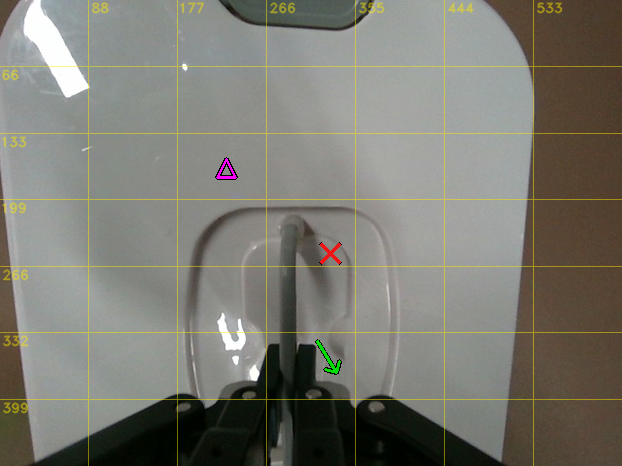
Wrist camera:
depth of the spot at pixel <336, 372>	21.5 centimetres.
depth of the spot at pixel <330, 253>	20.3 centimetres.
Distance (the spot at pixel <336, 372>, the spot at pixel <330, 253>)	7.0 centimetres.
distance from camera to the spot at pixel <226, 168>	19.8 centimetres.
